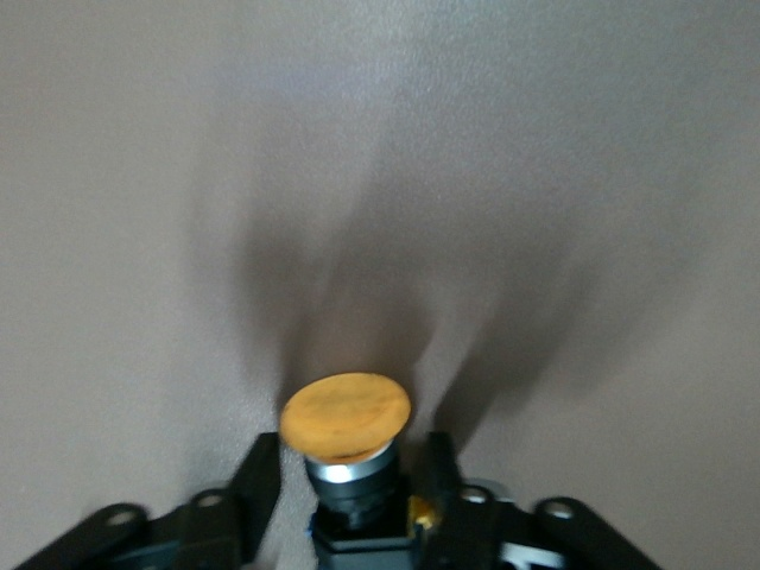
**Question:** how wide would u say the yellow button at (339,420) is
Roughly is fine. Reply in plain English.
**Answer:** The yellow button at (339,420) is roughly 4 centimetres across.

